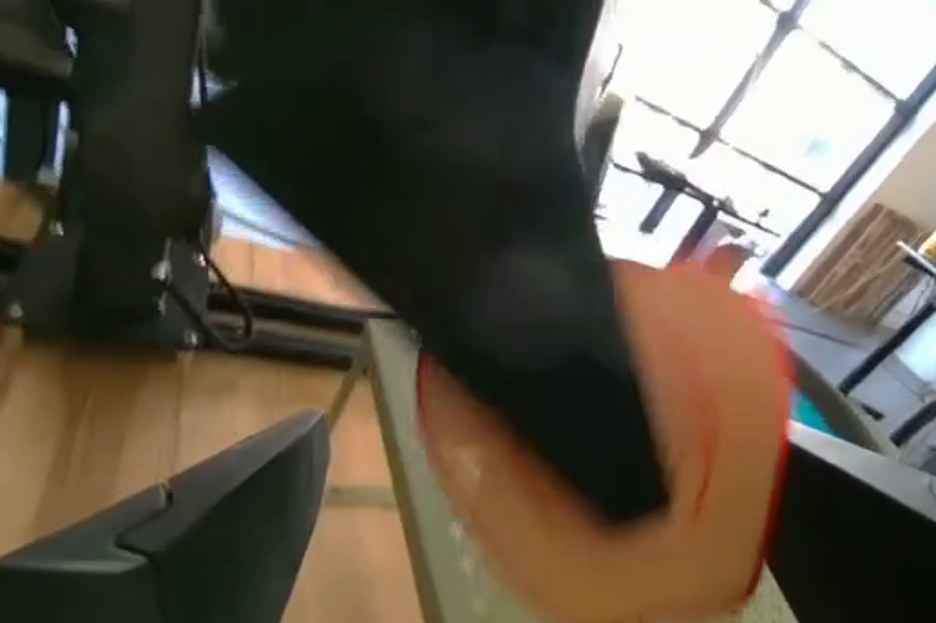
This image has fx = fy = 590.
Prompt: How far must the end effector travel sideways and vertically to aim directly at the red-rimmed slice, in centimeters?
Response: right: 0.8 centimeters, down: 0.7 centimeters

